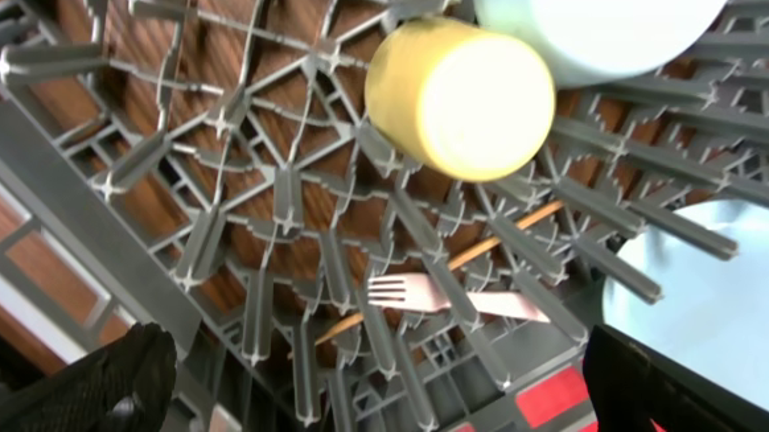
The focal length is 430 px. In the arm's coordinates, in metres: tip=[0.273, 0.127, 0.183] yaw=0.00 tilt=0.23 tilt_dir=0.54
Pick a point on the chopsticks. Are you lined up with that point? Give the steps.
Chopsticks: pixel (486, 243)
Where the gripper would land: (321, 153)
Offset right in the picture ≈ 0.111 m
Offset up in the picture ≈ -0.068 m
Picture right, in the arm's axes = (cos(yaw), sin(yaw)) = (cos(0.00), sin(0.00)) = (1.000, 0.000)
Picture up, in the arm's axes = (-sin(yaw), cos(yaw)) = (0.000, 1.000)
Move = offset right × picture right + offset up × picture up = 0.111 × (1.000, 0.000) + (-0.068) × (0.000, 1.000) = (0.111, -0.068) m
New position = tip + move = (0.273, 0.127) + (0.111, -0.068) = (0.384, 0.059) m
Distance to move = √(0.111² + (-0.068)²) = 0.130 m
Lined up (within 0.02 m)? 0.130 ≥ 0.02, so no
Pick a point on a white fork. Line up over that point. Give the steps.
White fork: pixel (414, 292)
Where the gripper would land: (321, 153)
Offset right in the picture ≈ 0.056 m
Offset up in the picture ≈ -0.094 m
Picture right, in the arm's axes = (cos(yaw), sin(yaw)) = (cos(0.00), sin(0.00)) = (1.000, 0.000)
Picture up, in the arm's axes = (-sin(yaw), cos(yaw)) = (0.000, 1.000)
Move = offset right × picture right + offset up × picture up = 0.056 × (1.000, 0.000) + (-0.094) × (0.000, 1.000) = (0.056, -0.094) m
New position = tip + move = (0.273, 0.127) + (0.056, -0.094) = (0.329, 0.033) m
Distance to move = √(0.056² + (-0.094)²) = 0.109 m
Lined up already (within 0.02 m)? 0.109 ≥ 0.02, so no
